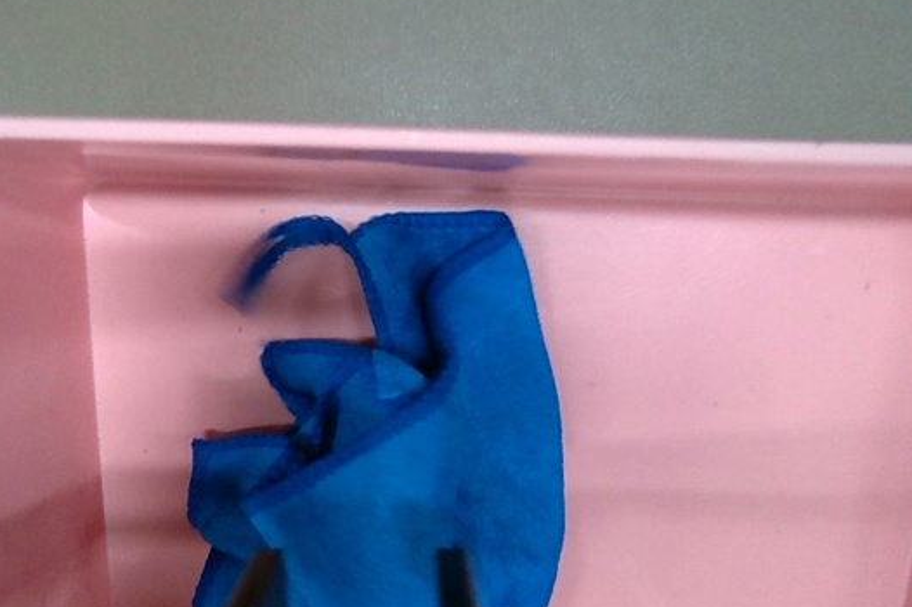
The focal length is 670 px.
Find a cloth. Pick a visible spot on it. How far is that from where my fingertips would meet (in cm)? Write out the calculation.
Where the fingertips would meet: pixel (358, 585), depth ≈ 16.4 cm
Cloth: pixel (420, 450), depth ≈ 20.1 cm
Ahead = object depth - fingertip depth = 20.1 - 16.4 = 3.7 cm
Right of the fingertips ≈ 1.6 cm
Down from the fingertips ≈ -2.7 cm
Straight-line distance = sqrt(ahead^2 + right^2 + down^2) = sqrt(3.7^2 + 1.6^2 + (-2.7)^2) = 4.9 cm
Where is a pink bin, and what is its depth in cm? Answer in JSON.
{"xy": [748, 295], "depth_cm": 22.8}
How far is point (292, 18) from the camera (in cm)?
21.1
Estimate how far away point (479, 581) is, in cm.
22.2
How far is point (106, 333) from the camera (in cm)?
23.4
